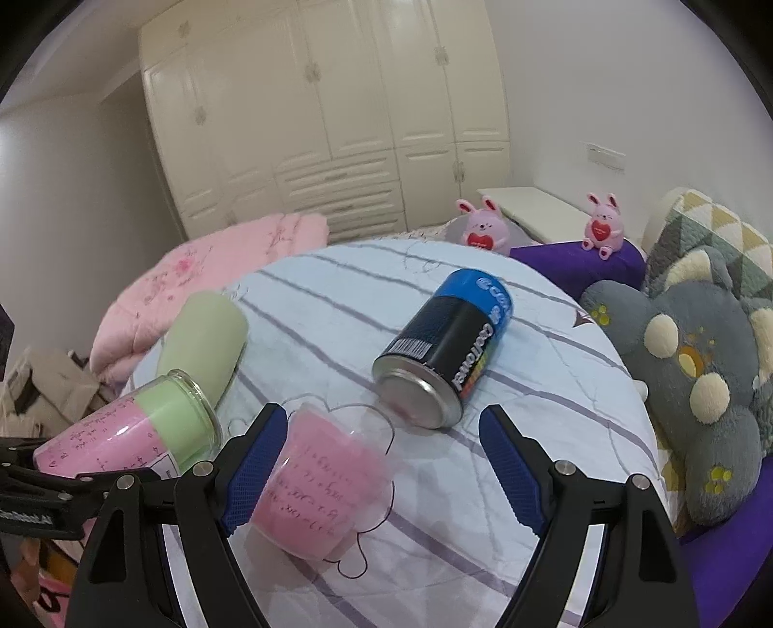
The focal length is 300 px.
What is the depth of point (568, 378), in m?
0.195
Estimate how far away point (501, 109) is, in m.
1.453
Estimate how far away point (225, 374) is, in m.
0.231
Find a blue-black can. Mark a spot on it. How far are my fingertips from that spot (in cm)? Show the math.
Where the fingertips would meet: pixel (384, 413), depth ≈ 12.9 cm
Blue-black can: pixel (428, 371), depth ≈ 16.0 cm
Forward = object depth − fingertip depth = 16.0 − 12.9 = 3.1 cm
Right of the fingertips ≈ 2.4 cm
Down from the fingertips ≈ -1.5 cm
Distance = √(forward² + right² + down²) = √(3.1² + 2.4² + (-1.5)²) = 4.2 cm
